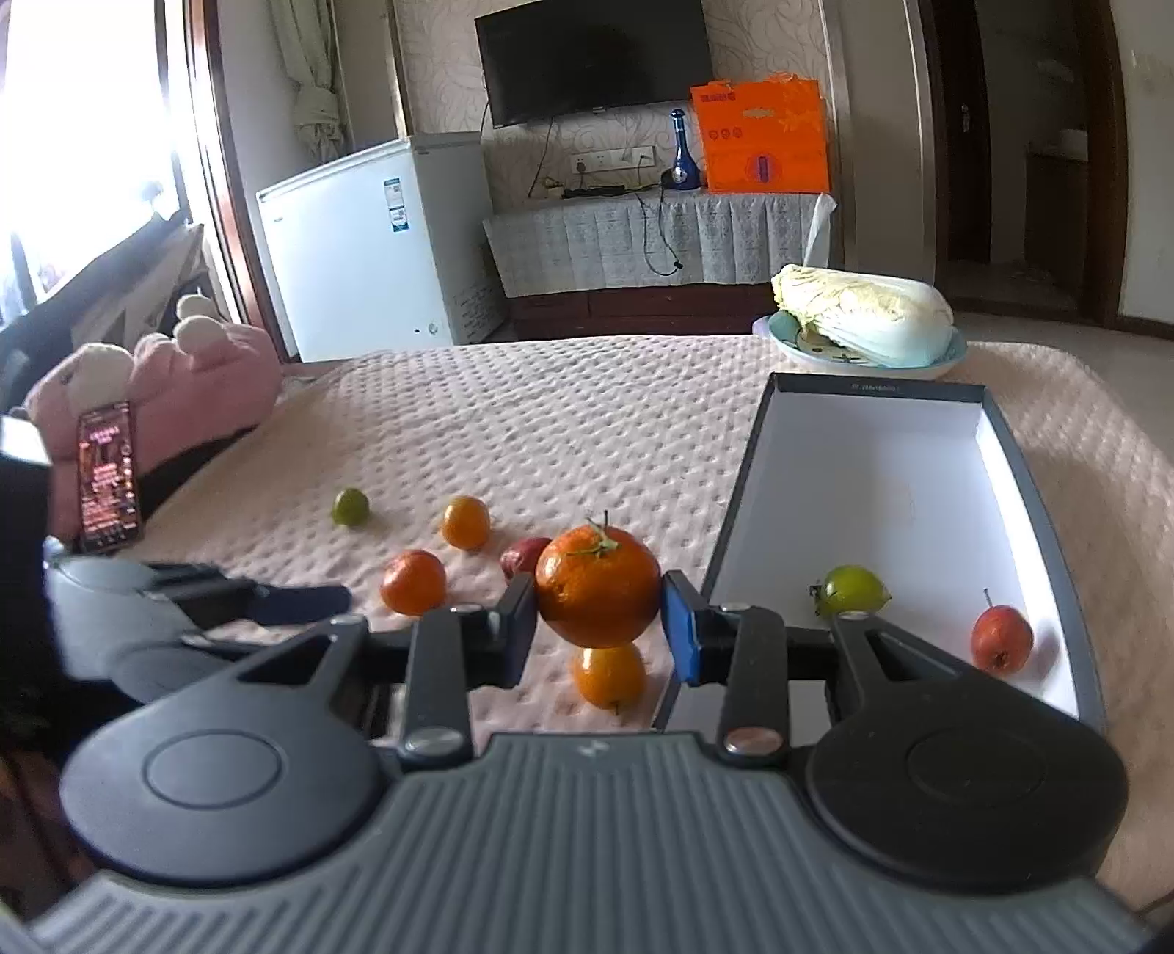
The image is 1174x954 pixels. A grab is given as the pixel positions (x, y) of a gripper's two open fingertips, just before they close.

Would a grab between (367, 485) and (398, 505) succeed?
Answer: No

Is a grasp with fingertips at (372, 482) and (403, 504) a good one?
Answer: No

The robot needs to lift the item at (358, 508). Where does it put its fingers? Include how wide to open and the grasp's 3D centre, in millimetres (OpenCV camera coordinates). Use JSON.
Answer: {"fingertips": [[324, 524], [379, 498]], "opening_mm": 48, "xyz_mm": [-183, 45, 380]}

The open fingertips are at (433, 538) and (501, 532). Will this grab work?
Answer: Yes

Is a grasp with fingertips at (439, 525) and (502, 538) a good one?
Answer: Yes

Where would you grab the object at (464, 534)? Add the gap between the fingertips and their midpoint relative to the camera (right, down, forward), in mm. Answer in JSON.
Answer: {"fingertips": [[437, 527], [502, 539]], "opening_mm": 52, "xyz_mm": [-81, 52, 338]}

